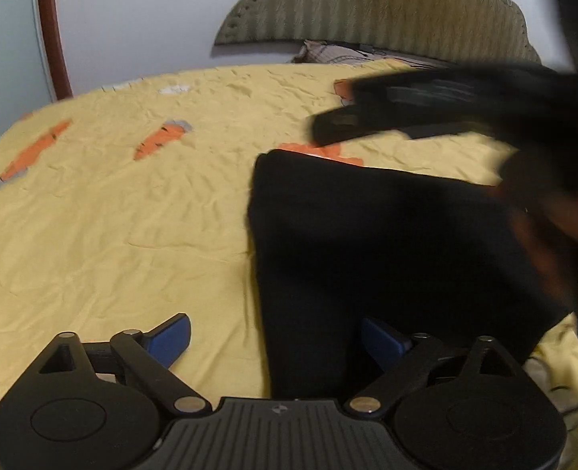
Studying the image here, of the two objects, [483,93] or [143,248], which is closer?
[483,93]

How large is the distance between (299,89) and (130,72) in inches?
41.00

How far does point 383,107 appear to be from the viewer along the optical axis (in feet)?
0.371

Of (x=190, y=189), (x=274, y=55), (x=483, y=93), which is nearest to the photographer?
(x=483, y=93)

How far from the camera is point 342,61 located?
0.864m

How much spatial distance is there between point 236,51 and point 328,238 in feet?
4.043

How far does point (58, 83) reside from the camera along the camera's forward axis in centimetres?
92.0

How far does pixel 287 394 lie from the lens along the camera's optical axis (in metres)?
0.121

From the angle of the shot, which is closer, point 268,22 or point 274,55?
point 268,22

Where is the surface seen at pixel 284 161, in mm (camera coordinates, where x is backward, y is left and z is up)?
(-251, 3, 63)

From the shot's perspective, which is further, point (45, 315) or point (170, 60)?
point (170, 60)

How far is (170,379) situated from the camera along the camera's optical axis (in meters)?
0.066

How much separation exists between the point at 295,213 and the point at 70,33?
4.763 feet

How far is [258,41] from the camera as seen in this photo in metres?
1.077

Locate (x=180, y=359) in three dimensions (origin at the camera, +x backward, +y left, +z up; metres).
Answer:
(-0.147, 0.060, -0.069)

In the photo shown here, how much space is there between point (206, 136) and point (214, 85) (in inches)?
9.32

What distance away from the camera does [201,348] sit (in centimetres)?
15.3

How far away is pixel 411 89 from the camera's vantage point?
0.106 metres

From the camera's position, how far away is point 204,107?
1.356 ft

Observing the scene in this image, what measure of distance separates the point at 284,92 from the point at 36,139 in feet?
1.489

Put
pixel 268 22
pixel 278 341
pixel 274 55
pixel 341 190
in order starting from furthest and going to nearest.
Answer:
pixel 274 55
pixel 268 22
pixel 341 190
pixel 278 341

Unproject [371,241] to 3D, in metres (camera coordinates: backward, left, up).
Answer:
(-0.193, -0.055, -0.004)
